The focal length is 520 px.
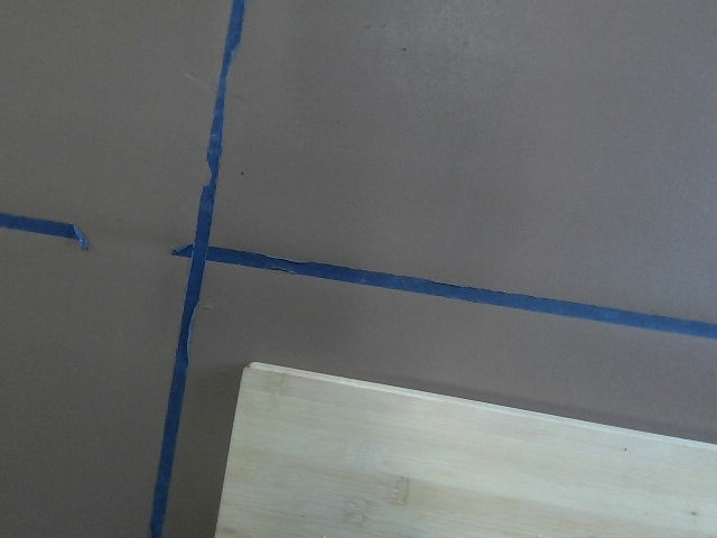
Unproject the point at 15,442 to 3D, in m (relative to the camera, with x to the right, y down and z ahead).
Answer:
(-0.244, 0.124, 0.365)

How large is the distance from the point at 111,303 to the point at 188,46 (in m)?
0.188

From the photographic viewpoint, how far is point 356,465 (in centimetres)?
34.3

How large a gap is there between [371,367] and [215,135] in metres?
0.194

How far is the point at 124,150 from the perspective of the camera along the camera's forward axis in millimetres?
363

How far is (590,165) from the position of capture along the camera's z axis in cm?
35.3

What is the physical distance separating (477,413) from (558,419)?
2.11 inches

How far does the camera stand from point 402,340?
356 mm

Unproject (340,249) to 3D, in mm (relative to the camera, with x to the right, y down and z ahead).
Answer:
(-14, -12, 359)

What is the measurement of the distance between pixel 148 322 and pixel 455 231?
0.223 meters

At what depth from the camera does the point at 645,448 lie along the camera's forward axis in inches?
13.34

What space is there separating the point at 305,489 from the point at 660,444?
23.5cm

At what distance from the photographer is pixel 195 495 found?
36.0 centimetres

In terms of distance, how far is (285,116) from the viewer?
0.360 meters

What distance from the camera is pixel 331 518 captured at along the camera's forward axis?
34.3 cm

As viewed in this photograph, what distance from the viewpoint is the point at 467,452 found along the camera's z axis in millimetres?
342

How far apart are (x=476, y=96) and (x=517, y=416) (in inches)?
8.55

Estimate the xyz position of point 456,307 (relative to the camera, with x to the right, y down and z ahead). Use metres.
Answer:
(0.066, 0.028, 0.356)
